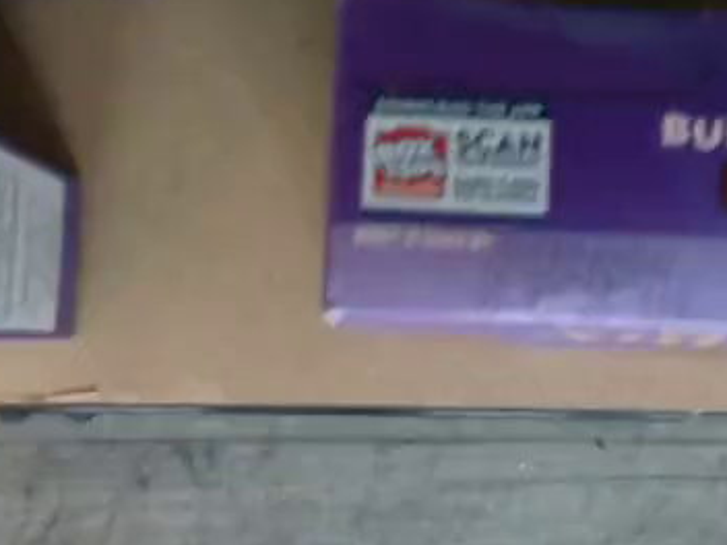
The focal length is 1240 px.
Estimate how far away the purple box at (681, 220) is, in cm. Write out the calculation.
Actual size ≈ 4.4 cm
Endpoints: (674, 345), (694, 13)
Size in pixels = √((694 − 674)² + (345 − 13)²) = 333 px
Distance from the camera = focal length × actual size ÷ size in pixels = 1240 × 4.4 ÷ 333 = 16.4 cm
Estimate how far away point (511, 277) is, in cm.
16.3
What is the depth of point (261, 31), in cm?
37.3
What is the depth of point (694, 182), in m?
0.16
